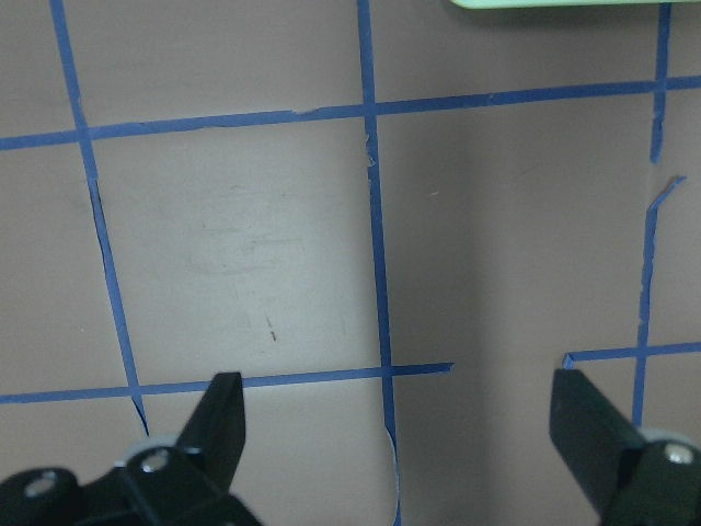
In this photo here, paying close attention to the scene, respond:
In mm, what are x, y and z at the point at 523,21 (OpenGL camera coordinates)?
(130, 190, -405)

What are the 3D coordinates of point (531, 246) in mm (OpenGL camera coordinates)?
(152, 14, -452)

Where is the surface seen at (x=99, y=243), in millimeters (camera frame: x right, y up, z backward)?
(-228, 16, -450)

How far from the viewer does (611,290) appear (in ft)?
1.518

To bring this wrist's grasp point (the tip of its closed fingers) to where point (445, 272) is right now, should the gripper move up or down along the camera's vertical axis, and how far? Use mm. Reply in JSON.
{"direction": "up", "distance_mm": 29}

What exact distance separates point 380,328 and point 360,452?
0.432 feet

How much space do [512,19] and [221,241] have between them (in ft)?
0.987

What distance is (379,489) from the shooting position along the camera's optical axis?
515 mm

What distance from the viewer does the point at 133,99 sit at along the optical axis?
41.9cm

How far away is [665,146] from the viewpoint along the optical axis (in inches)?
16.94

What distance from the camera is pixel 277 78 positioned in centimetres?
41.5

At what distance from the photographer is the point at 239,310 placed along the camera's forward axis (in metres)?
0.466

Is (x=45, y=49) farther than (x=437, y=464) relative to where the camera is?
No

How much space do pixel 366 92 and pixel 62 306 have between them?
0.331 meters

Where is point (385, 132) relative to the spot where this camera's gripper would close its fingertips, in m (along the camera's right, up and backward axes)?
(0.010, 0.146, -0.267)

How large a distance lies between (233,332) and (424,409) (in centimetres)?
19.5

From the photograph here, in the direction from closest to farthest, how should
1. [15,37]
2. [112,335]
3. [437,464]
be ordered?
[15,37] < [112,335] < [437,464]

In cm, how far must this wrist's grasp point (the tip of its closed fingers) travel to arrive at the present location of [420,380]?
33.7

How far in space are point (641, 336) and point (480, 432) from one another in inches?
6.88

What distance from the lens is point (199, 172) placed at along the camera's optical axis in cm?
43.4

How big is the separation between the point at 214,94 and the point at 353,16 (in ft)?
0.420

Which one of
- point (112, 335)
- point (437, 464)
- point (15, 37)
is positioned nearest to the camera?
point (15, 37)

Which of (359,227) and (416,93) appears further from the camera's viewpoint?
(359,227)

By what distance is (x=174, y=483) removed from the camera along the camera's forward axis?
0.304 feet

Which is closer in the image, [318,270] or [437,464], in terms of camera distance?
[318,270]

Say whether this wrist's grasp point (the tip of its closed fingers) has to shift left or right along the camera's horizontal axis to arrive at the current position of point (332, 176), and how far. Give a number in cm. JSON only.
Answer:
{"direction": "left", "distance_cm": 3.4}

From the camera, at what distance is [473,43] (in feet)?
1.343
